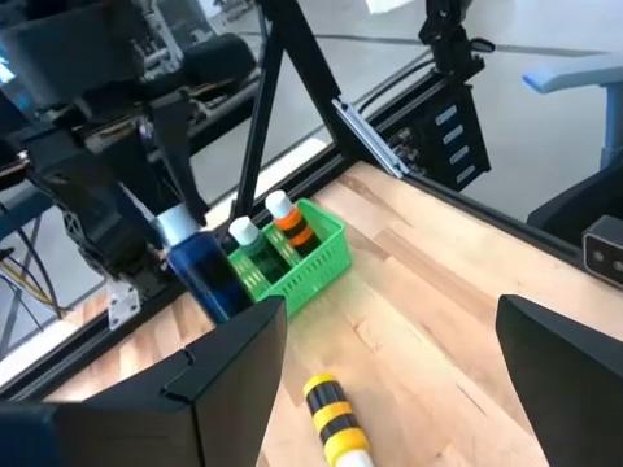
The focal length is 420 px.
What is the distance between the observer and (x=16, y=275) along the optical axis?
112.7 centimetres

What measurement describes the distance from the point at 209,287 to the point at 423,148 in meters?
0.527

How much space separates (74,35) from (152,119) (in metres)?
0.072

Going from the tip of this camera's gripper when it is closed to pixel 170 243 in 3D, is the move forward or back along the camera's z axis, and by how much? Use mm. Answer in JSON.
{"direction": "forward", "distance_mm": 173}

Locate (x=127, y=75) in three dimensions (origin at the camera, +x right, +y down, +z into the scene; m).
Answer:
(-0.088, -0.076, 0.213)

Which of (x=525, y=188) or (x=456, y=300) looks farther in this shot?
(x=525, y=188)

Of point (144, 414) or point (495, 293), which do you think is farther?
point (495, 293)

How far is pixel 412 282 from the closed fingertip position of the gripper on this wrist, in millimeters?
343

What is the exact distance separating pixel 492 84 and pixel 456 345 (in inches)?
90.33

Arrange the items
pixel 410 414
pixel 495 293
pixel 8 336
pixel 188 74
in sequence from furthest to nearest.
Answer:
pixel 8 336
pixel 495 293
pixel 410 414
pixel 188 74

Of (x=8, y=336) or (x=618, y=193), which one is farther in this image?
(x=8, y=336)

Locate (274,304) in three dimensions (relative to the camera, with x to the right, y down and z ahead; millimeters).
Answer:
(-8, 17, 100)

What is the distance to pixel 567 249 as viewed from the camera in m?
0.368

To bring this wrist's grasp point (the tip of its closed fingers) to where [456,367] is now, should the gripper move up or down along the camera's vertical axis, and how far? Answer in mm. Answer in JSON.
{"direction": "down", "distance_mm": 94}

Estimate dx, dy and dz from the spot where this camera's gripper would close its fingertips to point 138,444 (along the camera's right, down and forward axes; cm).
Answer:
(-4.1, 0.3, -6.0)

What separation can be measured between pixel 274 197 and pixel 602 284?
13.56 inches

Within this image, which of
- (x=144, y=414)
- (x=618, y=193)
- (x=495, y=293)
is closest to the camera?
(x=144, y=414)

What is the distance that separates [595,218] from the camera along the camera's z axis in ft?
1.858

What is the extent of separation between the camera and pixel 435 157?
2.365ft

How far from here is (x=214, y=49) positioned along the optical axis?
26.7 centimetres

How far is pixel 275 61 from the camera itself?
572 mm

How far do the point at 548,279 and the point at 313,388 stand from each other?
231mm

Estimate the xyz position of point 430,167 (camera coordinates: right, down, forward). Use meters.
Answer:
(0.210, -0.115, 0.725)

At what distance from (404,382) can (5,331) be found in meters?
3.397

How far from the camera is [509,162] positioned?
1.716 m

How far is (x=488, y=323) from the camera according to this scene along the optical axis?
14.11 inches

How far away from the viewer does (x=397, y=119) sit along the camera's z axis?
0.674 m
